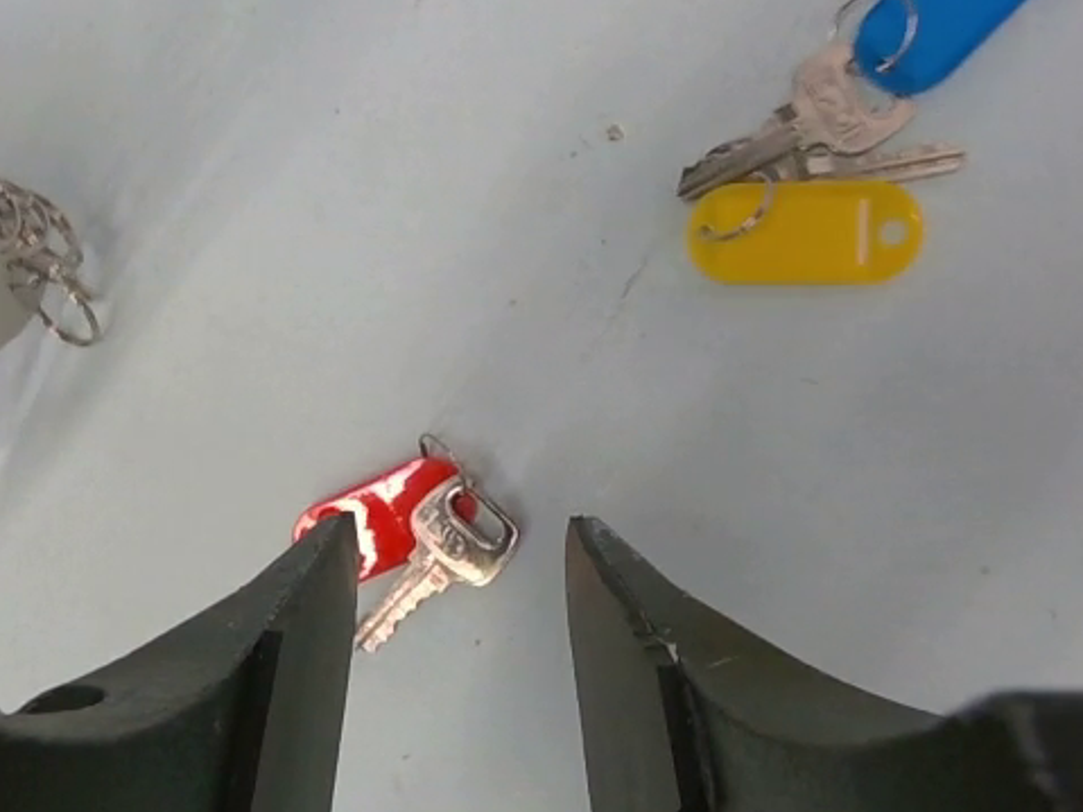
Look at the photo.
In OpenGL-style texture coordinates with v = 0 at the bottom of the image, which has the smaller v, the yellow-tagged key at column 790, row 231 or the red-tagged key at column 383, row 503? The red-tagged key
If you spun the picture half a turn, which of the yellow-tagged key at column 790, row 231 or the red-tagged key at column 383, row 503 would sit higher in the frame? The red-tagged key
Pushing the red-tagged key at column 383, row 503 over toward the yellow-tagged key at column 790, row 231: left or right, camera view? Right
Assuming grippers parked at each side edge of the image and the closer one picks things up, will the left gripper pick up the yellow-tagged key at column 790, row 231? No
